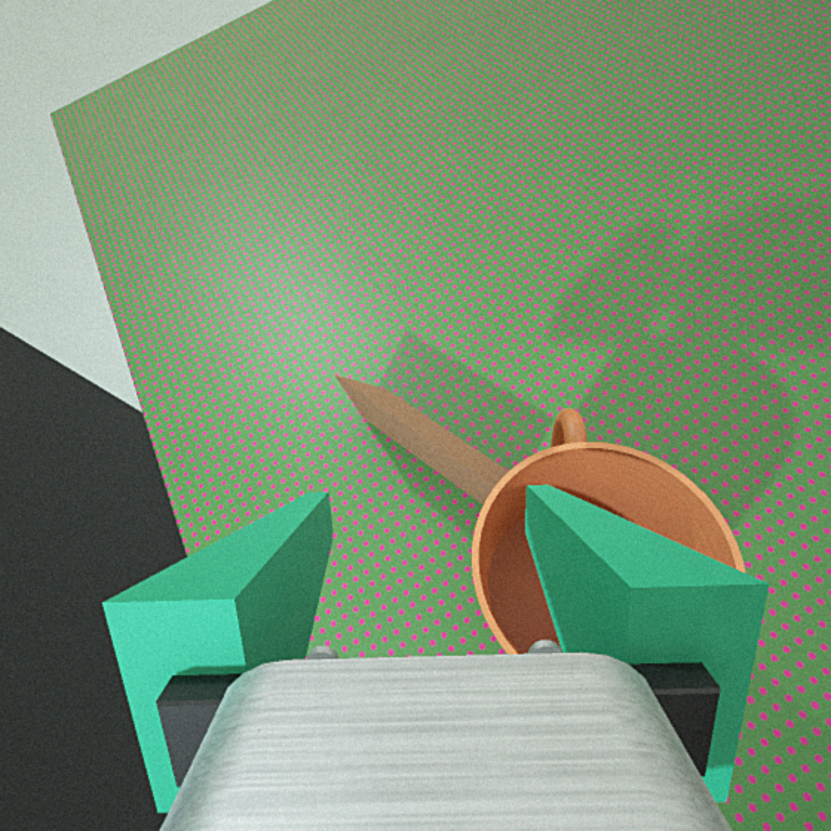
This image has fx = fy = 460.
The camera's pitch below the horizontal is 63°.
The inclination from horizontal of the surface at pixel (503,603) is 0°.
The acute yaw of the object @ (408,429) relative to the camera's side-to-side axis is 39°.
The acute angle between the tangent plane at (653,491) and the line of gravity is 0°.
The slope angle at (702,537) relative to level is 90°.
